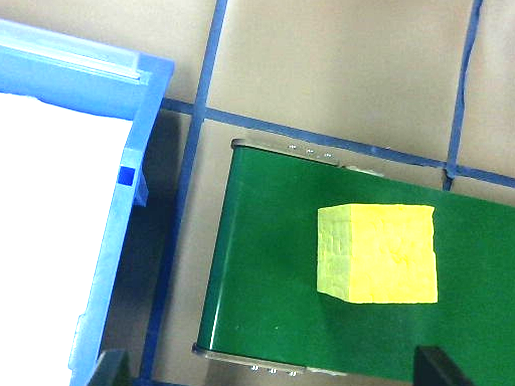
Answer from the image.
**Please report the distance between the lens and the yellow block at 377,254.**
11.9 inches.

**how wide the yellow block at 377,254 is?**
3.2 inches.

